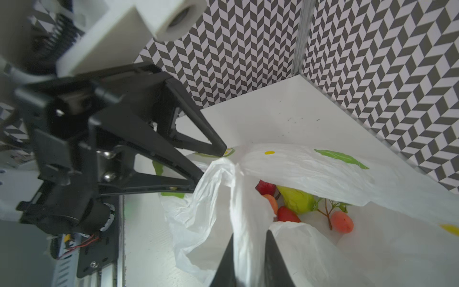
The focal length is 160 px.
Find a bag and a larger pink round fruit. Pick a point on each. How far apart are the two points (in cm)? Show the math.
Bag: pixel (397, 249), depth: about 31.6 cm
Larger pink round fruit: pixel (341, 221), depth: about 33.0 cm
Gap across the image: about 11.0 cm
Depth gap = 33.0 - 31.6 = 1.4 cm
Distance = sqrt(gap across the image^2 + depth gap^2) = sqrt(11.0^2 + 1.4^2) = 11.1 cm
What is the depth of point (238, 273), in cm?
6.4
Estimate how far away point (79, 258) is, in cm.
32.7
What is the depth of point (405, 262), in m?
0.304
